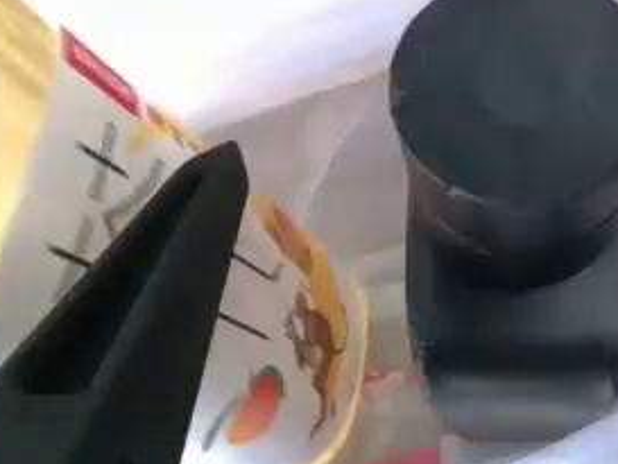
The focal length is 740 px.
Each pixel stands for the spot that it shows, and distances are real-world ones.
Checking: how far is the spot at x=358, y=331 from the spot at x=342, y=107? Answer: around 72 millimetres
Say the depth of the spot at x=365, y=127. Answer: around 232 millimetres
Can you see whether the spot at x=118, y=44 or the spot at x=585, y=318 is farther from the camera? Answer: the spot at x=118, y=44
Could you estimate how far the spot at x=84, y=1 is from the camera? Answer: around 210 millimetres
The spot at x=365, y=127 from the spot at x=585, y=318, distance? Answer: around 128 millimetres
